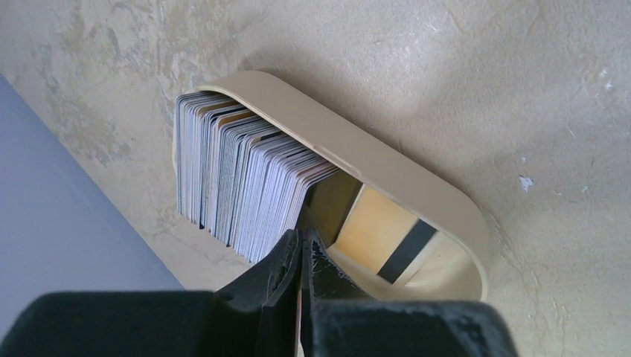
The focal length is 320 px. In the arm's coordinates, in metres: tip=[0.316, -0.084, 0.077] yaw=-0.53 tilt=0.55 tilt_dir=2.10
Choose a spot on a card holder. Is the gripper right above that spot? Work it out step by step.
Card holder: at (402, 226)
Spot straight below the gripper: (317, 219)
Error right in the image ≈ 0.033 m
Error up in the image ≈ -0.027 m
Image right, in the arm's axes = (cos(yaw), sin(yaw)) = (cos(-0.53), sin(-0.53)) = (0.863, -0.506)
Image up, in the arm's axes = (-sin(yaw), cos(yaw)) = (0.506, 0.863)
Move = error right × image right + error up × image up = 0.033 × (0.863, -0.506) + (-0.027) × (0.506, 0.863) = (0.015, -0.040) m
New position = tip + move = (0.316, -0.084) + (0.015, -0.040) = (0.331, -0.124) m
Distance to move = √(0.015² + (-0.040)²) = 0.043 m
Lined up (within 0.02 m)? 0.043 ≥ 0.02, so no
